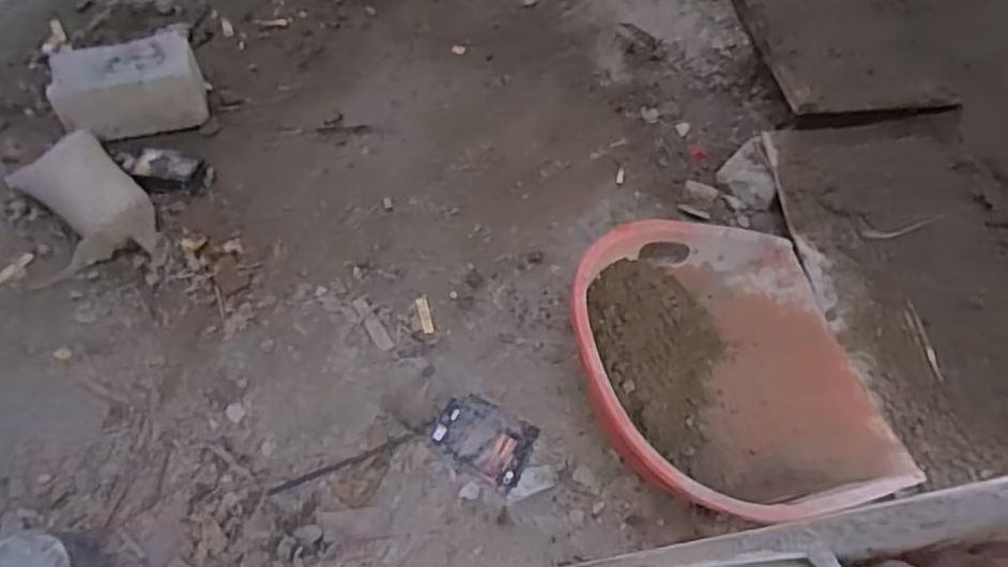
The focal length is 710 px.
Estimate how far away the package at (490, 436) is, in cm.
89.0
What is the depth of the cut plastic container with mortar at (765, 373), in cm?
90.2
